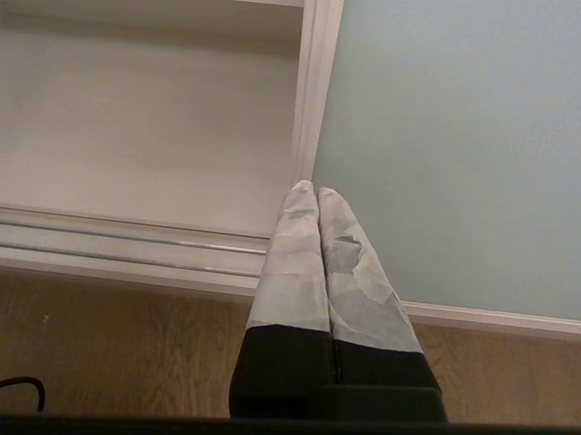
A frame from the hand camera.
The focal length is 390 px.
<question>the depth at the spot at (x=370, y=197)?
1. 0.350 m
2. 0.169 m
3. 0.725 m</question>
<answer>1. 0.350 m</answer>
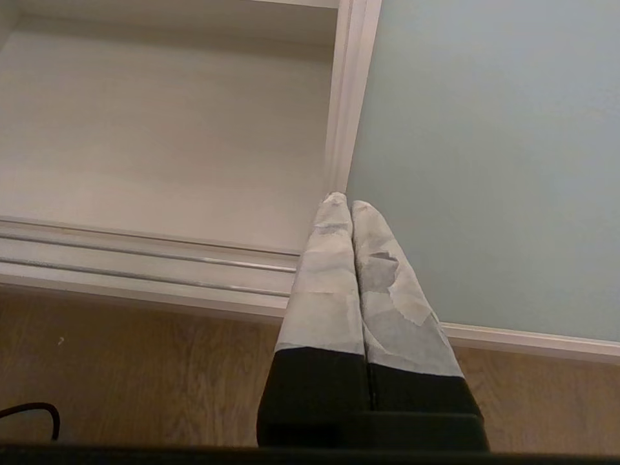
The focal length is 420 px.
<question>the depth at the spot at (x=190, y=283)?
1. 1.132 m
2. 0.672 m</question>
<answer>2. 0.672 m</answer>
